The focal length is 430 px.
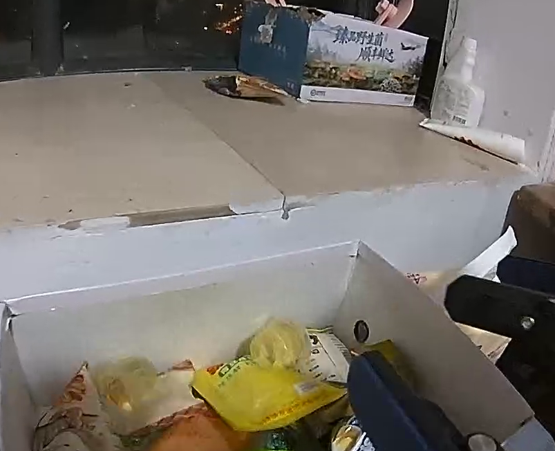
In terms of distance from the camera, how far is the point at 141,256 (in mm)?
329

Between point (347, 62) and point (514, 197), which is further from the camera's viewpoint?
point (347, 62)

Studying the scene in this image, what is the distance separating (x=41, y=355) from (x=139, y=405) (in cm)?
7.7

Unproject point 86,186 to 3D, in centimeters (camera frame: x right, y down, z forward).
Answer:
(-16.4, -3.5, 34.2)

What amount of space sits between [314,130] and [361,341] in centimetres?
31.0

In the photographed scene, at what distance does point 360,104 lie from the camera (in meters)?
0.77

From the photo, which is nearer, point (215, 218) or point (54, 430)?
point (54, 430)

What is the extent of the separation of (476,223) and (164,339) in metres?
0.50

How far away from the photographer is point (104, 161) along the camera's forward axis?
390 millimetres

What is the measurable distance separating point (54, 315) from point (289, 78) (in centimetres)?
59.4

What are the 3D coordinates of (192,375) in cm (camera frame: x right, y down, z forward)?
(-6.3, 11.7, 31.3)

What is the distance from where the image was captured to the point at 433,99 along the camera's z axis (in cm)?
79.8

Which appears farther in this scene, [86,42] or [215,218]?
[86,42]

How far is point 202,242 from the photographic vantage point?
1.163 ft

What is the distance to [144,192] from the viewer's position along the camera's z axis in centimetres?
34.9

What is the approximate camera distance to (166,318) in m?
0.29

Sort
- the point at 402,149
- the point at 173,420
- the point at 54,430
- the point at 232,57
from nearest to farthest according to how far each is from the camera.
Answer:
the point at 54,430, the point at 173,420, the point at 402,149, the point at 232,57

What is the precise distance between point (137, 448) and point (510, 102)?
2.573 feet

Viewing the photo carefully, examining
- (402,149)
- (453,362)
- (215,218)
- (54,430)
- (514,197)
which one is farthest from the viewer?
(514,197)

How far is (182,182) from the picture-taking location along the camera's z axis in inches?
14.89

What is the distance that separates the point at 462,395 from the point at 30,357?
0.31 metres

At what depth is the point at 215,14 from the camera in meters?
0.80

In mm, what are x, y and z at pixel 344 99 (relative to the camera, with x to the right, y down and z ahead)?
(129, -225, 749)
